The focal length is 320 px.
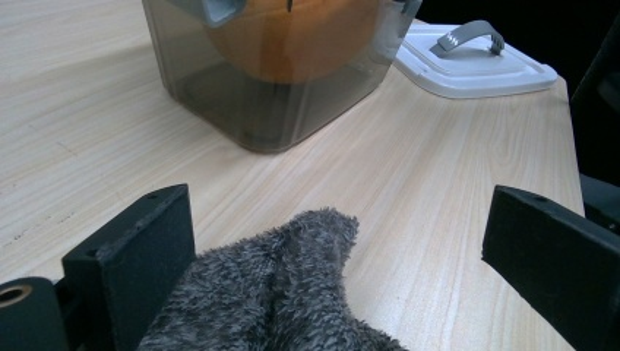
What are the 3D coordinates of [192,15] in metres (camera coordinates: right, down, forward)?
(-0.054, -0.074, 0.145)

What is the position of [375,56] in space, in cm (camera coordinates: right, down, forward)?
(5.5, -10.1, 26.9)

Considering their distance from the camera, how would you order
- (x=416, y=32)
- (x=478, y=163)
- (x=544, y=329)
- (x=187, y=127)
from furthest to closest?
(x=416, y=32)
(x=478, y=163)
(x=187, y=127)
(x=544, y=329)

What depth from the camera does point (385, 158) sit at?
25.4 cm

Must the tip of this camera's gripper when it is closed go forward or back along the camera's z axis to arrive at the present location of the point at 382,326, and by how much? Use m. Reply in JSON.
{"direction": "forward", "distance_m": 0.045}

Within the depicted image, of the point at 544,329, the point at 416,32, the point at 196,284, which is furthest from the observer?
the point at 416,32

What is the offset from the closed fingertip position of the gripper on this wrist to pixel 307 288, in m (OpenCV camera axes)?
(-0.010, 0.035, 0.006)

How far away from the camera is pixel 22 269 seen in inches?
5.71

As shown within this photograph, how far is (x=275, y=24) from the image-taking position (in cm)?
15.8

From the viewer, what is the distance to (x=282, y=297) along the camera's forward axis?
125 mm

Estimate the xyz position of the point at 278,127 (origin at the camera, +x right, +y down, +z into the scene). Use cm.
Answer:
(-2.1, -3.2, 21.4)

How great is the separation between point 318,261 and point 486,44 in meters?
0.465

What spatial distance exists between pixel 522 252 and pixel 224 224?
0.148m

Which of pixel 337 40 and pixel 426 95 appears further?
pixel 426 95

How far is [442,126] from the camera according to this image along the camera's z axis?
30.5 centimetres

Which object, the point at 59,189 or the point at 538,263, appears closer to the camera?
the point at 538,263

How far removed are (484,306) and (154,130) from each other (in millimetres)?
240

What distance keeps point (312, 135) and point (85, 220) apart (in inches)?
6.31

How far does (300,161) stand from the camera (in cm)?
23.2

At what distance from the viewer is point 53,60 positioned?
261 millimetres

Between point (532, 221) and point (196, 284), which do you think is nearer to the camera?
point (532, 221)

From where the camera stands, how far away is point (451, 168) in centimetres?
26.1

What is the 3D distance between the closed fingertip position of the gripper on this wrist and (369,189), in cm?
11.7

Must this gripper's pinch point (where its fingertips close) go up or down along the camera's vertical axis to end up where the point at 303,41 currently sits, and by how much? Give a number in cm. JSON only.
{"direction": "up", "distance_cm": 8.0}

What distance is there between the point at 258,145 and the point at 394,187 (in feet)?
0.337

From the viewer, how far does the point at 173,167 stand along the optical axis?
205 millimetres
